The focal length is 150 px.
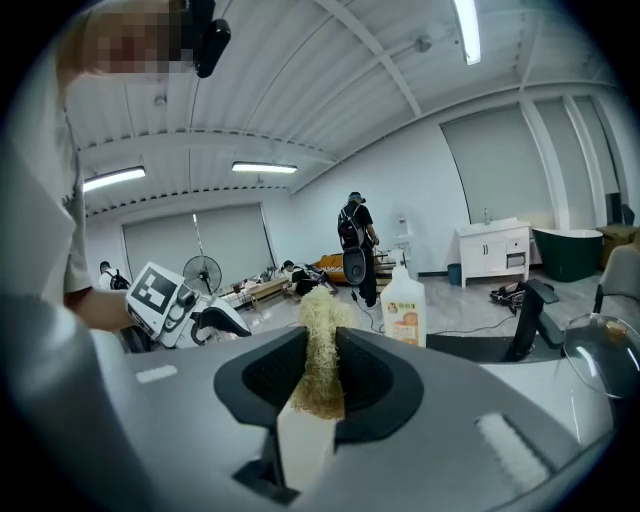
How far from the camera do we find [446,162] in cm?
170.6

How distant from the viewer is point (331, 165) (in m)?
3.02

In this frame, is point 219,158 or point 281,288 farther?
point 281,288

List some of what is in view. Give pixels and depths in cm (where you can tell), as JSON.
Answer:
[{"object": "dark green bathtub", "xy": [567, 250]}, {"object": "white vanity cabinet", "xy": [493, 252]}, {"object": "ribbed white ceiling", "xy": [300, 90]}, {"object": "pedestal fan", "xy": [202, 272], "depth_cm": 248.5}]

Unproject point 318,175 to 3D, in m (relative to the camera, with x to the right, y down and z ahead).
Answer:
(-0.108, -1.875, 3.373)

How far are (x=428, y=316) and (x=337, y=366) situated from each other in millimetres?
1884

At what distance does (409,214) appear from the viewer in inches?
92.12

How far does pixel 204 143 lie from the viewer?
132.8 cm

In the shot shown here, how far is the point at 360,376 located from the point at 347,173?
3399 mm

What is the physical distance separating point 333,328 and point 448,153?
2923mm

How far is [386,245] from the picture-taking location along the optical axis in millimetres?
2765

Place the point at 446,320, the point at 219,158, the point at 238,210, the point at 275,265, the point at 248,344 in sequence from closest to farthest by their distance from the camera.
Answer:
the point at 248,344 → the point at 446,320 → the point at 219,158 → the point at 238,210 → the point at 275,265

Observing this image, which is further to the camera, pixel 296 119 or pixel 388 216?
pixel 388 216

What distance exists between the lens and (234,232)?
11.393 ft

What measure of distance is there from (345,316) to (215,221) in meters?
4.13

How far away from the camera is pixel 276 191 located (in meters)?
4.07

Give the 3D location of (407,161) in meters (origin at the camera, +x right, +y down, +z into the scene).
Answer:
(1.423, -1.548, 2.103)

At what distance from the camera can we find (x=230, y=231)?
3.41 meters
